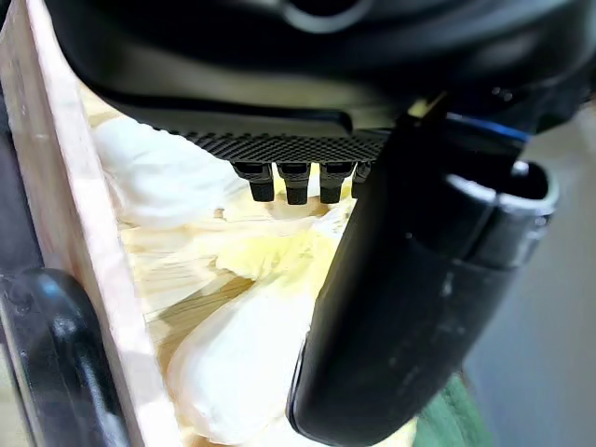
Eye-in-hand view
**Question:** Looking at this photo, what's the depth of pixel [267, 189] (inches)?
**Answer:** approximately 5.9in

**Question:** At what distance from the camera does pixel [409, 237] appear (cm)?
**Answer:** approximately 4.4cm

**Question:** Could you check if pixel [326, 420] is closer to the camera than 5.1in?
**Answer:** yes

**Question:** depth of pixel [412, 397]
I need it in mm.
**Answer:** approximately 61mm

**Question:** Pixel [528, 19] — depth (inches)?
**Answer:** approximately 1.4in

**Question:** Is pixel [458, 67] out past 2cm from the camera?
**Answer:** yes

